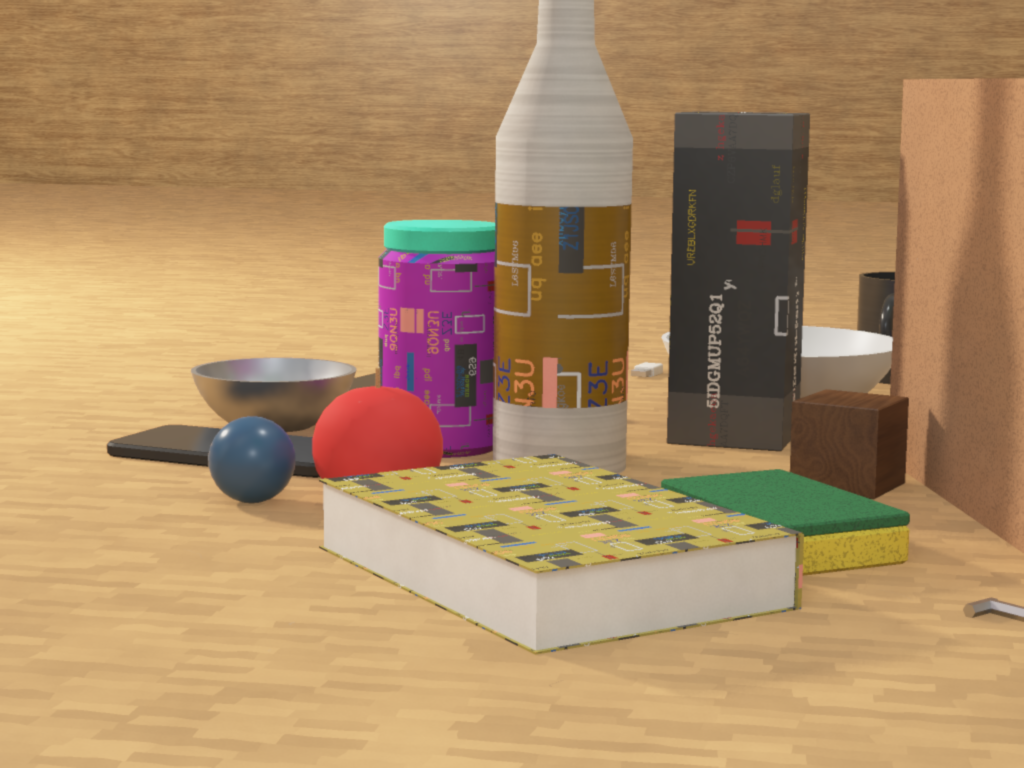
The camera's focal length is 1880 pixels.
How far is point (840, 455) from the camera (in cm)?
99.9
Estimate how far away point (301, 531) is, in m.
0.908
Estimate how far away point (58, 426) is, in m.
1.178
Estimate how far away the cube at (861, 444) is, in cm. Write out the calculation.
True size: about 6.5 cm
Edges: (791, 441), (906, 446)
Size in pixels = sqrt((906 - 791)^2 + (446 - 441)^2) = 115 px
Distance = focal length * true size / size in pixels = 1880 * 6.5 / 115 = 106.3 cm
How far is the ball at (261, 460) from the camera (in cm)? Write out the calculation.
True size: about 4.4 cm
Edges: (208, 460), (295, 460)
Size in pixels = 295 - 208 = 87 px
Distance = focal length * true size / size in pixels = 1880 * 4.4 / 87 = 95.1 cm
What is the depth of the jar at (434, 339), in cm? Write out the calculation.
True size: about 6.7 cm
Edges: (379, 339), (493, 339)
Size in pixels = 493 - 379 = 114 px
Distance = focal length * true size / size in pixels = 1880 * 6.7 / 114 = 110.5 cm
